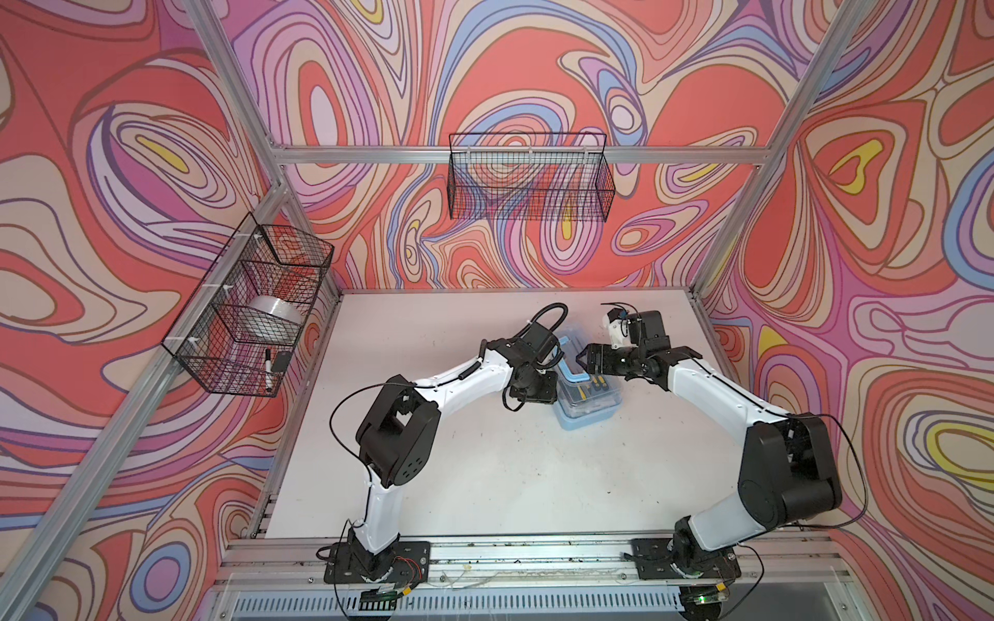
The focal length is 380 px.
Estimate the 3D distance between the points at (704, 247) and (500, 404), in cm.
85.4
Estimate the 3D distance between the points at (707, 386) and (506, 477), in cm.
49.0
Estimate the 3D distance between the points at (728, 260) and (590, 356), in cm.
63.7
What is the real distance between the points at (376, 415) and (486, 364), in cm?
18.9
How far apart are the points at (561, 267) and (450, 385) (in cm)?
77.3
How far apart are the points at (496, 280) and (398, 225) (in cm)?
35.3
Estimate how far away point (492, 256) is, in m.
1.19
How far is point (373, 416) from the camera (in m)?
0.53
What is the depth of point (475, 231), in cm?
111.4
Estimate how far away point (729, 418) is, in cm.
52.6
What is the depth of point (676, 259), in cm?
120.2
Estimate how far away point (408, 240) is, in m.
1.14
